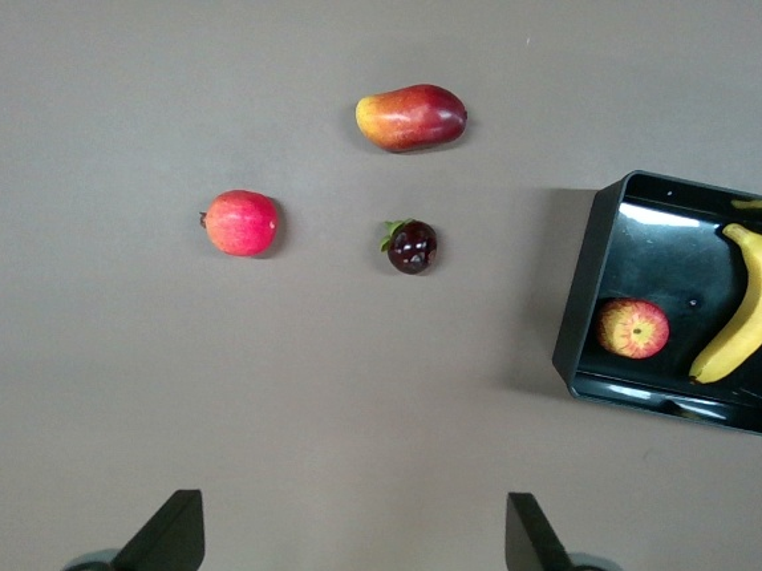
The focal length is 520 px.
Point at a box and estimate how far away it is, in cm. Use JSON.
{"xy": [579, 333], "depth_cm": 54.9}
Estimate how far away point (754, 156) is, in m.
0.596
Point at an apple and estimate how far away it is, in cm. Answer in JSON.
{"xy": [632, 329], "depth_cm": 56.6}
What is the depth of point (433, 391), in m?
0.657
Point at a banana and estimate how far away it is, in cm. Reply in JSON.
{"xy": [748, 303], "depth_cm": 59.8}
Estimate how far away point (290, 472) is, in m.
0.683
